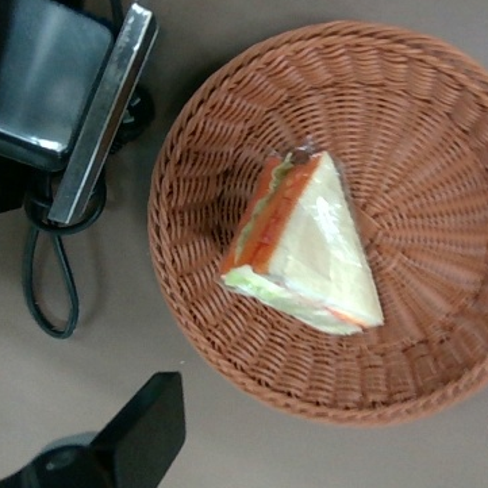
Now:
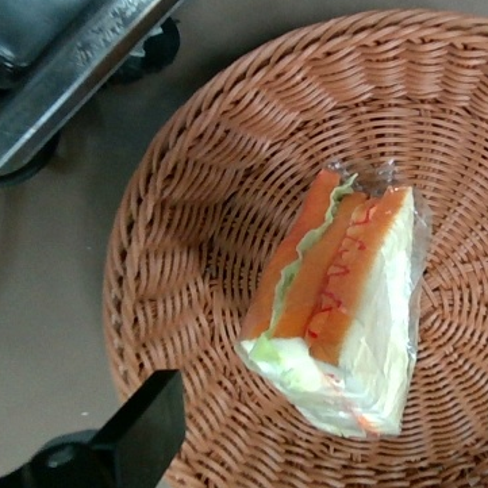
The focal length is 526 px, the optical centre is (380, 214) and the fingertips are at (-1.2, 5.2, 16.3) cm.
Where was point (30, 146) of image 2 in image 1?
[82, 201]
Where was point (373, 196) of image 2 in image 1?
[301, 165]
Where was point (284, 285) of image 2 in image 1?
[243, 238]
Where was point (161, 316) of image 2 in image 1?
[199, 283]
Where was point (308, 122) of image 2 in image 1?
[253, 127]
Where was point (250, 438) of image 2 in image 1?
[286, 350]
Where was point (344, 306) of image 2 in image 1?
[271, 240]
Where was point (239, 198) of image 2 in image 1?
[226, 192]
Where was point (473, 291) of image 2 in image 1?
[401, 209]
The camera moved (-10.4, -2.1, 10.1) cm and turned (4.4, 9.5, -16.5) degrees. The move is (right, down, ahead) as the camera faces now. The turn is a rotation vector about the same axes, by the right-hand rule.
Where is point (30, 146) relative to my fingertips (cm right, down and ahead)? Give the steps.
Same point in image 1: (82, 201)
Lens distortion: small
Corrected for the turn = (82, 201) rotated by (-4.4, -9.5, 16.5) degrees = (-30, 135)
Shift in x = -30 - 30 = -60 px
Pixels from centre = -30 - 380 = -410 px
Depth = (focal length · move right - pixels from centre · move ahead) / shift = (526 · (-10.4) - (-410) · 10.1) / (-60) = (-5470.4 - (-4141)) / (-60) = -1329.4 / (-60) = 22.2 cm
Right of the camera = (x - centre x) · depth / focal length = (30 - 380) · 22.2 / 526 = -14.8 cm
Down from the camera = (y - centre y) · depth / focal length = (146 - 214) · 22.2 / 526 = -2.9 cm
From the fingertips = (right, down, depth) - fingertips = (-14.8, -2.9, 22.2) - (-1.2, 5.2, 16.3) = (-13.6, -8.1, 5.9) cm
Between the fingers? no
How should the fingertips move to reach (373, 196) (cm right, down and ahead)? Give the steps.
Same point in image 1: (301, 165)
Lens distortion: small
Corrected for the turn = (301, 165) rotated by (-4.4, -9.5, 16.5) degrees = (223, 170)
Shift in x = 223 - 373 = -150 px
Pixels from centre = 223 - 380 = -157 px
Depth = (focal length · move right - pixels from centre · move ahead) / shift = (526 · (-10.4) - (-157) · 10.1) / (-150) = (-5470.4 - (-1585.7)) / (-150) = -3884.7 / (-150) = 25.9 cm
Right of the camera = (x - centre x) · depth / focal length = (373 - 380) · 25.9 / 526 = -0.3 cm
Down from the camera = (y - centre y) · depth / focal length = (196 - 214) · 25.9 / 526 = -0.9 cm
From the fingertips = (right, down, depth) - fingertips = (-0.3, -0.9, 25.9) - (-1.2, 5.2, 16.3) = (0.9, -6.1, 9.6) cm
Between the fingers? no
